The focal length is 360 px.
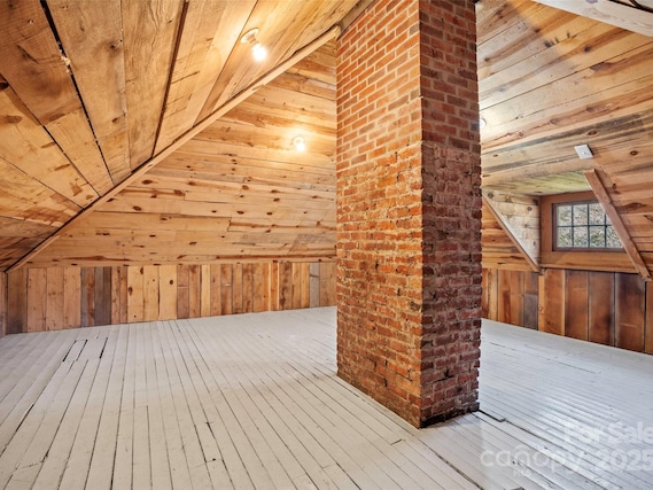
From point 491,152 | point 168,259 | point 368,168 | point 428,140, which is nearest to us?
point 428,140

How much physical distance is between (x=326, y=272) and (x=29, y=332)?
408 cm

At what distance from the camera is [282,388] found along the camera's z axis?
8.65 ft

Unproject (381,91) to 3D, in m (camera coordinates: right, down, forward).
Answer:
(0.35, -1.00, 2.34)

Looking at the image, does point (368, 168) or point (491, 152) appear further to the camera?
point (491, 152)

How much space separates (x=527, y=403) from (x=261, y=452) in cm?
178

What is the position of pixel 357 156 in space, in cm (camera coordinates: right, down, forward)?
(22, -63, 256)

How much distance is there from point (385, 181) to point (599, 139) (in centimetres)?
170

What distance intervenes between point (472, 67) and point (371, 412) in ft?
7.35

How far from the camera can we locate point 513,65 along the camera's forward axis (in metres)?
2.55

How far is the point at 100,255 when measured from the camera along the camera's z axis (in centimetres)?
434

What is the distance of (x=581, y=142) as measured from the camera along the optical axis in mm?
2799

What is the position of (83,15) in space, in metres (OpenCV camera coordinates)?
(-0.50, -0.47, 0.72)

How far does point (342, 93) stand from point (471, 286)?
5.51 feet

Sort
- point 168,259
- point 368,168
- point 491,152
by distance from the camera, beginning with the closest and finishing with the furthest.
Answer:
point 368,168, point 491,152, point 168,259

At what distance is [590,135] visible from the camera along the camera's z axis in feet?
8.83

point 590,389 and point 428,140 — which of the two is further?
point 590,389

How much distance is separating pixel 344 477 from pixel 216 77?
2032 millimetres

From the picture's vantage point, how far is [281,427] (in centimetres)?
209

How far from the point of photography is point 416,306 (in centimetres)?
207

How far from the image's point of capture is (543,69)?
2463 mm

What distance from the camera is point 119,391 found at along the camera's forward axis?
2564mm

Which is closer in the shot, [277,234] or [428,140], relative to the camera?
[428,140]
